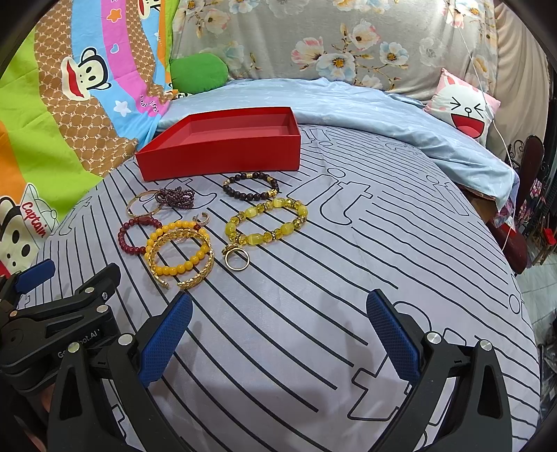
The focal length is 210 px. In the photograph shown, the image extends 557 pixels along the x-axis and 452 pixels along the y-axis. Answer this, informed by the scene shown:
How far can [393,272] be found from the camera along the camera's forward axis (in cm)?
16.4

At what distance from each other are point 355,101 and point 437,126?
327mm

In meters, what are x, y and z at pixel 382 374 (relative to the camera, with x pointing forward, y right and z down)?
(0.105, 0.066, 0.090)

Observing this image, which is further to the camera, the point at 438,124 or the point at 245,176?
the point at 438,124

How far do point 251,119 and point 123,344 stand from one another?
0.483 m

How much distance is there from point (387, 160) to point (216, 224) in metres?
0.303

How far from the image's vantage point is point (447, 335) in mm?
115

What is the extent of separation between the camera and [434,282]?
15.1 centimetres

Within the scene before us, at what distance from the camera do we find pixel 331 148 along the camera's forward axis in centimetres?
35.5

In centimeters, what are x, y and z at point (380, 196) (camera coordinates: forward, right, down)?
(24.4, 12.5, -4.6)

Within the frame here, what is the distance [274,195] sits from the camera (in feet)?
0.788

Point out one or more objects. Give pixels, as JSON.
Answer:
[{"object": "gold chain bangle", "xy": [195, 274]}, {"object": "yellow bead bracelet", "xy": [178, 247]}]

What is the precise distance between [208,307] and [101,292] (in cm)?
7.8

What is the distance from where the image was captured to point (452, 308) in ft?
0.427

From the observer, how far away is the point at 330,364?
0.376ft

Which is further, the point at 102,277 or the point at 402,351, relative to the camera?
the point at 102,277

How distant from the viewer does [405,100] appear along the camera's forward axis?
86.4 centimetres
